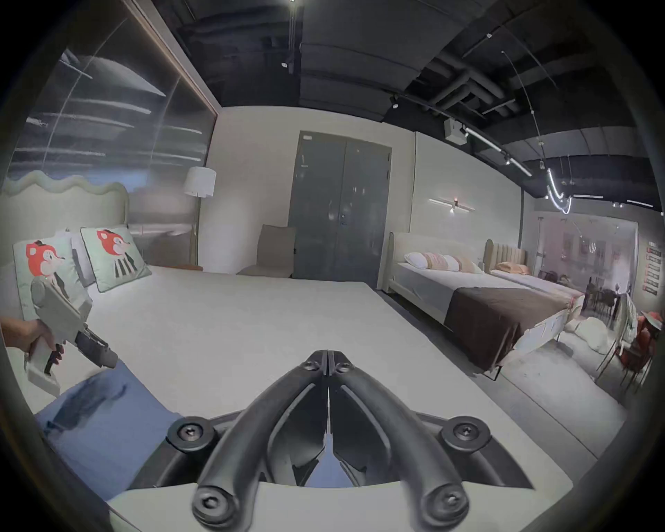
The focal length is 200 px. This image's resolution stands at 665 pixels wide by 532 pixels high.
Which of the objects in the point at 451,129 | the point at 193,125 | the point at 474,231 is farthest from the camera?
the point at 474,231

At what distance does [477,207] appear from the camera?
3133 mm

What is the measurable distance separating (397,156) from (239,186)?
247.8 centimetres

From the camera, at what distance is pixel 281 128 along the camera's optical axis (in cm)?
238.0

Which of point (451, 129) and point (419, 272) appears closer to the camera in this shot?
point (419, 272)

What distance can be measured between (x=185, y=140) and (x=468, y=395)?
3124 mm

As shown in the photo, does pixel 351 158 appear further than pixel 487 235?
No

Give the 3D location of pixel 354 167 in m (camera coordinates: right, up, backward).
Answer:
(0.327, 1.493, -2.685)

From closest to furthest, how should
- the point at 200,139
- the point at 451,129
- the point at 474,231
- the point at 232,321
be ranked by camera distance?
the point at 232,321 < the point at 200,139 < the point at 451,129 < the point at 474,231

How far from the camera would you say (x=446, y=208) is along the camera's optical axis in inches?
118.72

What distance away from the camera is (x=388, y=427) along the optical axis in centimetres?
5.2

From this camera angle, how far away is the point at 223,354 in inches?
16.86

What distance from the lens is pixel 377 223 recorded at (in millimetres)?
2915

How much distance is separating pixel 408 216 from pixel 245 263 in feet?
8.57

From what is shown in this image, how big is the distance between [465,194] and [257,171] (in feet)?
11.93

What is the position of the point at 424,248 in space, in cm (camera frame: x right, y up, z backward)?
(143.1, 29.6, -283.5)

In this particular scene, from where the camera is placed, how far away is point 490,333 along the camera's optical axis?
3.409ft

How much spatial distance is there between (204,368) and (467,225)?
13.645ft

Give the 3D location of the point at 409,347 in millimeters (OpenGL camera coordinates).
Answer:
(246, -258, -569)

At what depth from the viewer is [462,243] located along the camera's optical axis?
304.0 centimetres

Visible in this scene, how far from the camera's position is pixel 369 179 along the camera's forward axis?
276.0cm

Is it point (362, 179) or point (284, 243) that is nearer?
point (284, 243)

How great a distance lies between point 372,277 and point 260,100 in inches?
133.61
